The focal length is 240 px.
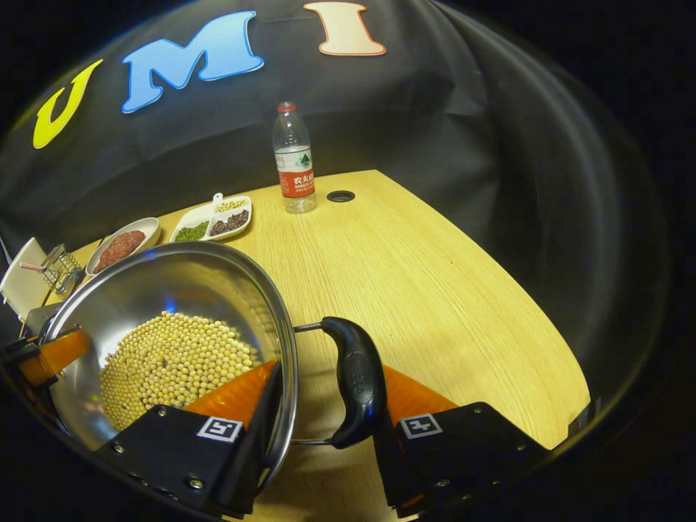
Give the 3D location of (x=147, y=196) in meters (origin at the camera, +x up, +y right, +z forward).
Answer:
(0.191, -0.489, 0.396)

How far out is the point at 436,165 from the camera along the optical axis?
54.3cm

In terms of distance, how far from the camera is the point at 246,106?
0.359m

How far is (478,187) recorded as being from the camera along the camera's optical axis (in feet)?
1.763

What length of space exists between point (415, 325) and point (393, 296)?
43 mm

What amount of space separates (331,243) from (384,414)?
265 millimetres

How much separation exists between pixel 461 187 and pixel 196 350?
0.678 meters

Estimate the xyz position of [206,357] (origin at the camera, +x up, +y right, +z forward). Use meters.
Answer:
(-0.095, -0.119, 0.157)

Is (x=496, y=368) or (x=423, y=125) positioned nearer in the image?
(x=496, y=368)

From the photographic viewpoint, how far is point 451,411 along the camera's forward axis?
0.064 meters

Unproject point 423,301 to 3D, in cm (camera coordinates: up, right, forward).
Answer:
(-4.7, 8.0, 23.2)

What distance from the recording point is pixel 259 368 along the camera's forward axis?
11.1cm

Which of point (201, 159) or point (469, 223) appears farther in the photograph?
point (469, 223)

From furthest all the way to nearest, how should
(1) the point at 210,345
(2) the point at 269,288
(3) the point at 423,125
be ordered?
(3) the point at 423,125 > (1) the point at 210,345 > (2) the point at 269,288

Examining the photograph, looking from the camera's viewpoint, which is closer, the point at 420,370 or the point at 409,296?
the point at 420,370

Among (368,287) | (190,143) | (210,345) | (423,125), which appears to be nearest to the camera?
(210,345)

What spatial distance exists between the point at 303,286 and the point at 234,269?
101 millimetres

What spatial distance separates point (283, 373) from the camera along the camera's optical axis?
101 millimetres

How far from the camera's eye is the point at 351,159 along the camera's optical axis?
53.0 cm

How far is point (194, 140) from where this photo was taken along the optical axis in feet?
1.196

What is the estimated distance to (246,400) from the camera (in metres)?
0.079

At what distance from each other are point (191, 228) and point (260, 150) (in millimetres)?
253

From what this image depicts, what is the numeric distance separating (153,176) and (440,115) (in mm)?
735
